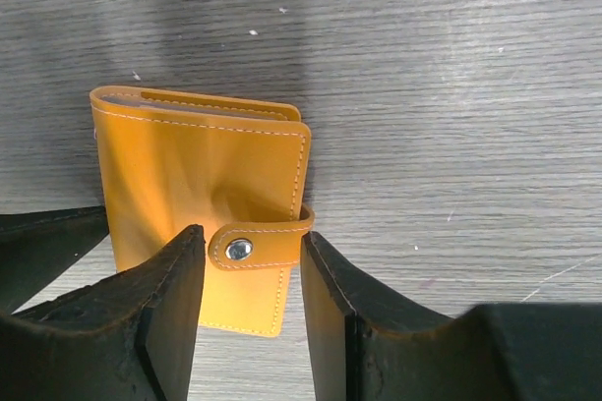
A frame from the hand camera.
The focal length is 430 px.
side offset from the gripper to the small rivet seen at (238, 250) = 0.2 inches to the left
lateral correction for the orange card holder seen at (204, 155) = left
end effector advance needed to reach the orange card holder seen at (204, 155) = 0.8 inches
